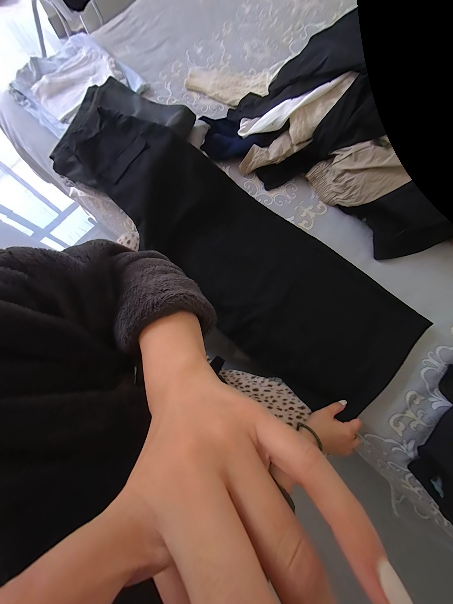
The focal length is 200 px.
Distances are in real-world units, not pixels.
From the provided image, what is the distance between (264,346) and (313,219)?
39.0 centimetres

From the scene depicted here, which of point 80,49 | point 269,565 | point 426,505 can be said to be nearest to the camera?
point 269,565

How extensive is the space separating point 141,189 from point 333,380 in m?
0.670

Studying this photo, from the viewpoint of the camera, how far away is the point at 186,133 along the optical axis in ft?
1.806

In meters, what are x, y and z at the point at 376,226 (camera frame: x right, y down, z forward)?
(0.408, -0.204, 0.541)

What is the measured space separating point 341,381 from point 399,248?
378 mm

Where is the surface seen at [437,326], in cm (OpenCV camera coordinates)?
(53.0, 6.2, 50.0)

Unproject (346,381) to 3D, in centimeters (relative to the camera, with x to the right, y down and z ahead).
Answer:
(28.9, 19.2, 48.1)

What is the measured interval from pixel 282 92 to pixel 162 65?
504 millimetres

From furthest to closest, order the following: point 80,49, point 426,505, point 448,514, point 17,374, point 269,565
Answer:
point 80,49, point 426,505, point 448,514, point 17,374, point 269,565

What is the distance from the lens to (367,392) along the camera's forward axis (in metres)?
0.452

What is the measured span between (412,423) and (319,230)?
1.684 ft

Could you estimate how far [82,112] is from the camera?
0.557 metres

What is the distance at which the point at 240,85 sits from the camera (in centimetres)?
69.3

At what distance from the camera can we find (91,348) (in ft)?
0.646

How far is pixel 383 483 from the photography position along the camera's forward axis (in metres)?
0.841

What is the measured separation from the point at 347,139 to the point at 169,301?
58.7 cm

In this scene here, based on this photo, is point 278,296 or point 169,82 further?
point 169,82

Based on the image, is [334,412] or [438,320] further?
[438,320]

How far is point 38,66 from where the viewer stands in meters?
0.646

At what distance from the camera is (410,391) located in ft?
1.509

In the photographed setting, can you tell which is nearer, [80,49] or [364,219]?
[364,219]

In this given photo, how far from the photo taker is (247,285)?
53.5 cm
